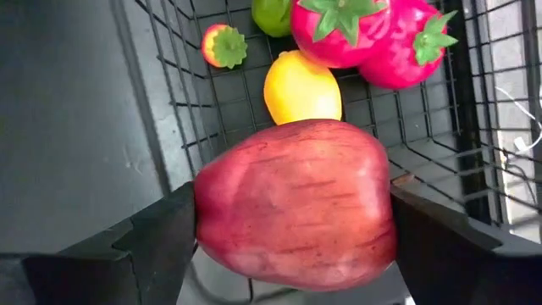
I'm aiming for the small red-green fruit near (224, 46): left or right from here? left
The green fruit near (273, 24), left or right of the fingertips, and how much? Measure in inches. Just the number. Count left as positive. +0.3
L/R offset to the yellow fruit near (301, 93) from the tips? Measure in inches. Just the number. Use signs: + is left. -0.5
Determine, in the wrist camera frame, whether the TCP must shift up or down to point straight at the small red-green fruit near (224, 46). up
To get my fingers lined up with the red tomato near (335, 53), which way and how far do I move sideways? Measure in inches. Just the number. Use signs: + is left. -1.2
